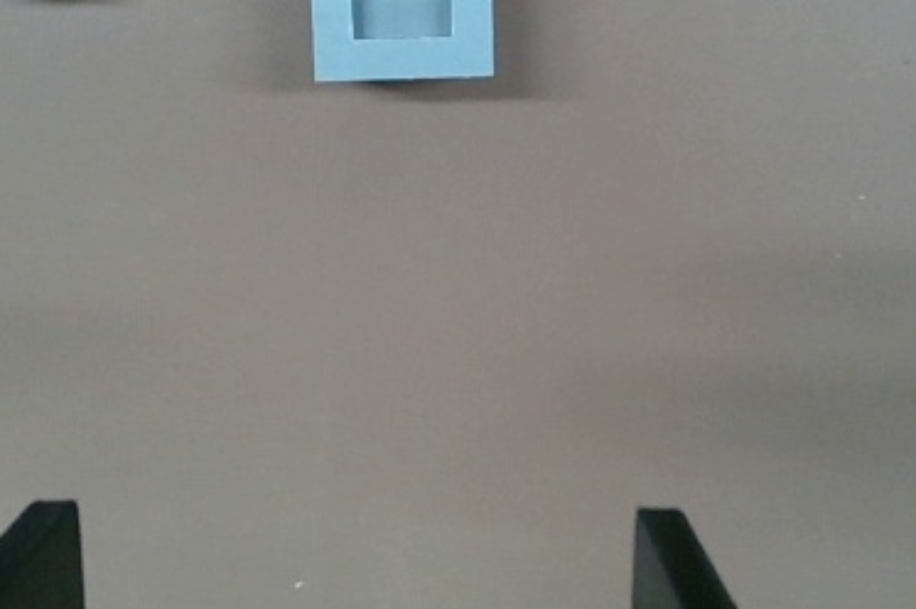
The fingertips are forty-one centimetres off the table.
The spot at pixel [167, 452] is zero centimetres above the table.
